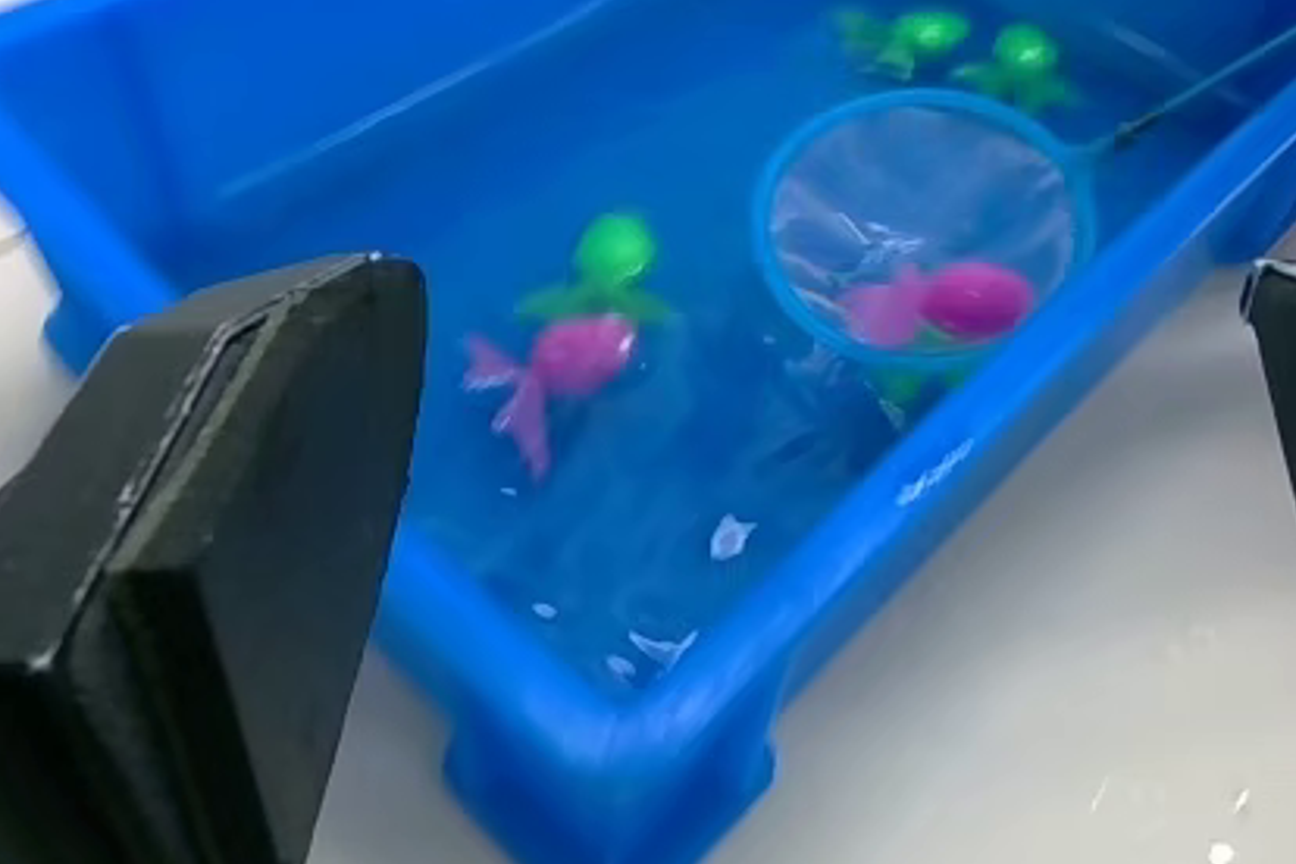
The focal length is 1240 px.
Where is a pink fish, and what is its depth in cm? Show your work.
Position in the image: (975, 298)
Opposite edges: (847, 312), (1030, 293)
Span in the image = √((1030 − 847)² + (312 − 293)²) = 184 px
Real span ≈ 3.9 cm
Depth = focal length × real span ÷ span in the image = 1240 × 3.9 ÷ 184 = 26.3 cm
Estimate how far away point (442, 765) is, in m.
0.216
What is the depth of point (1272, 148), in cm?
24.7
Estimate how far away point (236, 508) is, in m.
0.062
